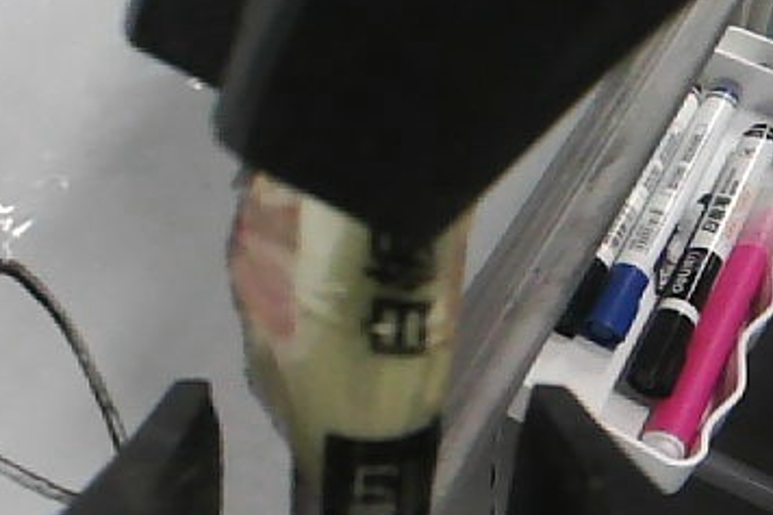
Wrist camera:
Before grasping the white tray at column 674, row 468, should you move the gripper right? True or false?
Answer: True
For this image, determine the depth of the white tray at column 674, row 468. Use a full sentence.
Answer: The white tray at column 674, row 468 has a depth from the camera of 35.7 cm.
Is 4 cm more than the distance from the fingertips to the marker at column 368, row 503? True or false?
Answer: True
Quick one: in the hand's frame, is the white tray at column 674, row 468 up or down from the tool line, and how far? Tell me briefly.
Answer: You'd move 15.0 cm down.
